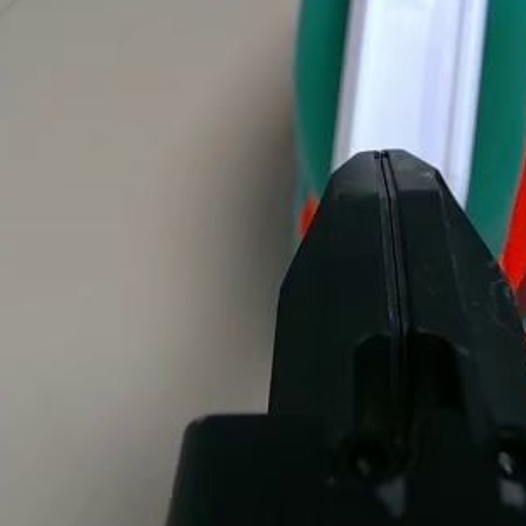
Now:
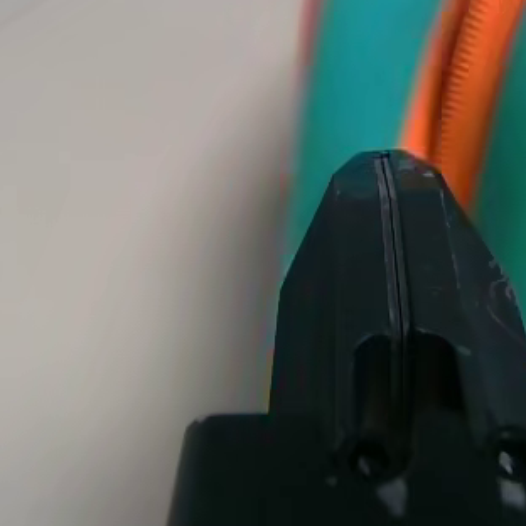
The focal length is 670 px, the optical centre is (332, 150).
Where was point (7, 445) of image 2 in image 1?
[61, 318]
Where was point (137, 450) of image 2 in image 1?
[170, 325]
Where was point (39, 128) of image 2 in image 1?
[75, 69]
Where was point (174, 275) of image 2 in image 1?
[198, 190]
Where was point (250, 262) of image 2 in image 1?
[264, 180]
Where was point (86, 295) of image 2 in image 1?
[122, 205]
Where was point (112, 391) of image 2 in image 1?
[147, 280]
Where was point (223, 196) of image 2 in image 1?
[239, 126]
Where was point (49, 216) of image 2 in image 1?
[87, 141]
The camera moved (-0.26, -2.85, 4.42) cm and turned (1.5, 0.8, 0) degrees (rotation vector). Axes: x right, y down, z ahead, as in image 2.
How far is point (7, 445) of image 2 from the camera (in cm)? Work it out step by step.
Same point in image 1: (61, 318)
Lens distortion: small
Without the rotation = (61, 318) rotated by (-1.5, -0.8, 0) degrees = (48, 338)
Parallax in y = 338 - 445 = -107 px
Pixels from centre = 338 - 150 = 188 px
Depth = (focal length * move down - pixels from centre * move ahead) / parallax = (670 * (-2.85) - 188 * 4.42) / (-107) = (-1909.5 - 830.96) / (-107) = -2740.46 / (-107) = 25.6 cm
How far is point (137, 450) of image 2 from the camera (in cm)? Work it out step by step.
Same point in image 1: (170, 325)
Lens distortion: small
Without the rotation = (170, 325) rotated by (-1.5, -0.8, 0) degrees = (159, 345)
Parallax in y = 345 - 450 = -105 px
Pixels from centre = 345 - 150 = 195 px
Depth = (focal length * move down - pixels from centre * move ahead) / parallax = (670 * (-2.85) - 195 * 4.42) / (-105) = (-1909.5 - 861.9) / (-105) = -2771.4 / (-105) = 26.4 cm
